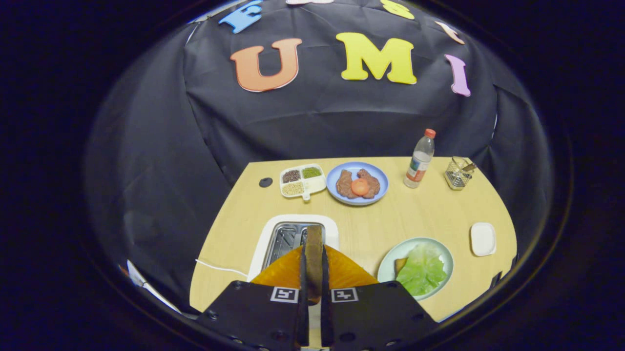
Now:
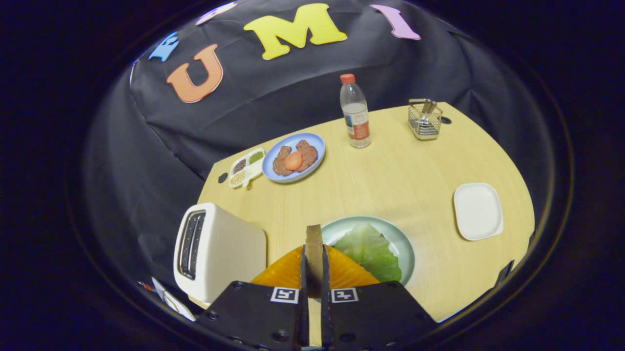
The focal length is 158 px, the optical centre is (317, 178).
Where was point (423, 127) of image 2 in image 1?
[457, 180]
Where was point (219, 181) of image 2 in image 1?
[261, 185]
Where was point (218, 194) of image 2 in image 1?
[262, 198]
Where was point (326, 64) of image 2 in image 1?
[392, 102]
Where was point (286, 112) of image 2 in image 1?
[342, 136]
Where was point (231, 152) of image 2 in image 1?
[270, 157]
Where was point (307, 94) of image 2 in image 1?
[366, 124]
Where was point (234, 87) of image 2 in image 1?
[303, 93]
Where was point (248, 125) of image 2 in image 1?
[301, 136]
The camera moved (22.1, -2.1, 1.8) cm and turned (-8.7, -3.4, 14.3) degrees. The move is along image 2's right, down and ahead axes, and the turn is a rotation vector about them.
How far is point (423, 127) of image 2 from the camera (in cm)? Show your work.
Same point in image 1: (457, 180)
Lens distortion: too large to triangulate
Depth ≈ 36.0 cm
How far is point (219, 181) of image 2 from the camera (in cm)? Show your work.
Same point in image 1: (261, 185)
Lens distortion: too large to triangulate
Depth ≈ 53.8 cm
